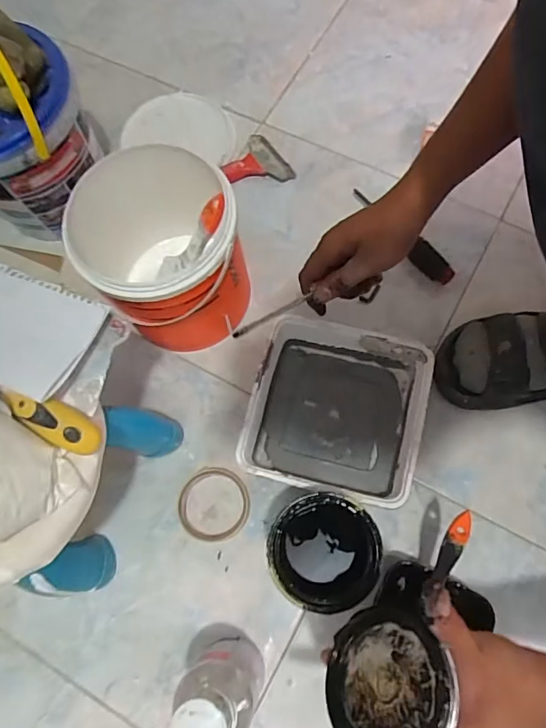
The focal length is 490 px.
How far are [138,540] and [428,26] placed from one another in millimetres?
915

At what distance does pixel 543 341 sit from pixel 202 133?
0.585m

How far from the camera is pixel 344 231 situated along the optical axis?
1.580 ft

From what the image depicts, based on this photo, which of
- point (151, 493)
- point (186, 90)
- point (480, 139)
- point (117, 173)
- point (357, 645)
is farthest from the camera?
point (186, 90)

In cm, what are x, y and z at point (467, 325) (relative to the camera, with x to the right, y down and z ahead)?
(25.0, -4.8, 62.2)

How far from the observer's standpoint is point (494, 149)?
17.05 inches

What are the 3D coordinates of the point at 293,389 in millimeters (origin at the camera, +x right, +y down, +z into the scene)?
(27, 34, 636)

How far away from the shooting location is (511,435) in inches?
23.39

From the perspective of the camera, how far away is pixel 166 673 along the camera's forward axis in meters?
0.537

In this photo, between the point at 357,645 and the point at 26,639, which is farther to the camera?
the point at 26,639

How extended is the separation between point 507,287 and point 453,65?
1.314ft

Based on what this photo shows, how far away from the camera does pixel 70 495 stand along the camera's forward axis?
410 mm

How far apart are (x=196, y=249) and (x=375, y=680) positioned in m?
0.465

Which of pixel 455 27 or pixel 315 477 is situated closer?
pixel 315 477

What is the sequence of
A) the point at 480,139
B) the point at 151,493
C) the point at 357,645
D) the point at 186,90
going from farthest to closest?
the point at 186,90, the point at 151,493, the point at 480,139, the point at 357,645

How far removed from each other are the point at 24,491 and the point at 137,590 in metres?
0.260

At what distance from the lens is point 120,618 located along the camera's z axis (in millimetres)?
561

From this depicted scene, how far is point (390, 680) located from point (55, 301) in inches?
16.18

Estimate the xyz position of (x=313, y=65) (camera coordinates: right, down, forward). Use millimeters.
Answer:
(67, -492, 824)

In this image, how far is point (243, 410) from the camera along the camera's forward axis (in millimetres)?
638

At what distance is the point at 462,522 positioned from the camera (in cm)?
47.4

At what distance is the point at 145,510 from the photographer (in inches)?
23.58

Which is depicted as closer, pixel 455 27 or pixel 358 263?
pixel 358 263
